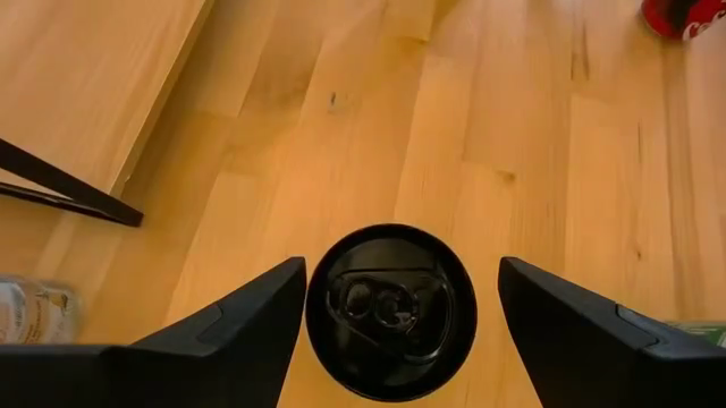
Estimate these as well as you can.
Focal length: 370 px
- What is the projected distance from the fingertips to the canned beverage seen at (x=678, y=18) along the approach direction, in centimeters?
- Something like 29.8 centimeters.
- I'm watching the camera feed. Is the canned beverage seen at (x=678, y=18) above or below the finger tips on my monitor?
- The canned beverage seen at (x=678, y=18) appears above the finger tips in the shot.
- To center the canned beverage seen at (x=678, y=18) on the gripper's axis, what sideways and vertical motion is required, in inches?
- The gripper should go 11.5 inches right and 4.2 inches up.
